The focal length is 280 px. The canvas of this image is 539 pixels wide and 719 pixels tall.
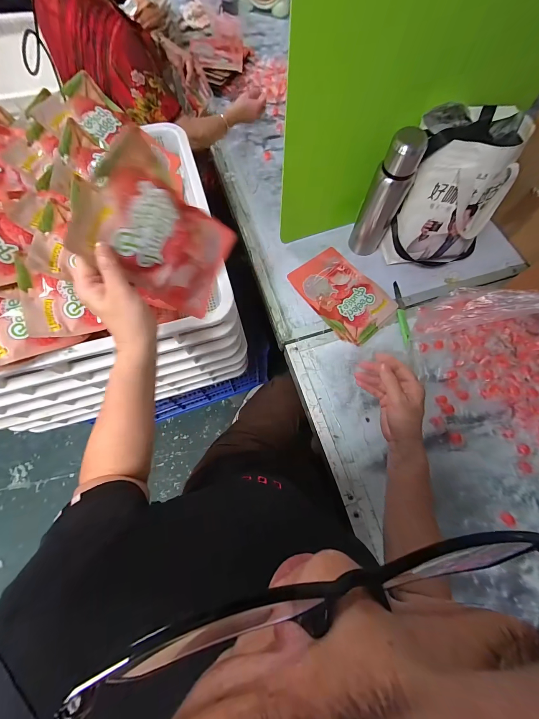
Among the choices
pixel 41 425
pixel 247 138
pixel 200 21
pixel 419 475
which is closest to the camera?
pixel 419 475

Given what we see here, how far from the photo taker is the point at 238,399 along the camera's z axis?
1276 millimetres

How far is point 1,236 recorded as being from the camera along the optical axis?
41.8 centimetres

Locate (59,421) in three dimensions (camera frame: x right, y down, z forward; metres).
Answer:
(-0.561, 0.165, 0.752)

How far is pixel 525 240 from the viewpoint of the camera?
2.328 ft

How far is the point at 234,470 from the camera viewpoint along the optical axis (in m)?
0.610

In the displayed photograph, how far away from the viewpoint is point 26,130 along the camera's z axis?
50.2 centimetres

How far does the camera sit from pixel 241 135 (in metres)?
0.897

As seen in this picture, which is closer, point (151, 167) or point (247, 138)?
point (151, 167)

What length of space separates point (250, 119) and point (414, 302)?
2.428ft

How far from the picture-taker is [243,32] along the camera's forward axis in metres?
1.063

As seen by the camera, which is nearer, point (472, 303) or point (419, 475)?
point (419, 475)

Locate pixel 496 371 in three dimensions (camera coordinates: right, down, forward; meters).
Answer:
(0.503, 0.027, 0.624)

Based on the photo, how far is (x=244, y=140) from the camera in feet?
2.933

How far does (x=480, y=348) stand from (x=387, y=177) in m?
0.427

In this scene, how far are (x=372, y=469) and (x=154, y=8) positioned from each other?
62.77 inches

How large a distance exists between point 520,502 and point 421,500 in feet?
1.041

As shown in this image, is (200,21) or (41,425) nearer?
(41,425)

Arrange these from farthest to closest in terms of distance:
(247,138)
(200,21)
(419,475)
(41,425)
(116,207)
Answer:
(200,21) → (247,138) → (41,425) → (419,475) → (116,207)

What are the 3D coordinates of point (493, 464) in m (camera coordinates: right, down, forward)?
(0.461, 0.216, 0.580)

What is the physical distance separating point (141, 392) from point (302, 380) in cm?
36.0

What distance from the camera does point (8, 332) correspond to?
405 millimetres

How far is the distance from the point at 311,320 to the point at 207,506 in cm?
47.3
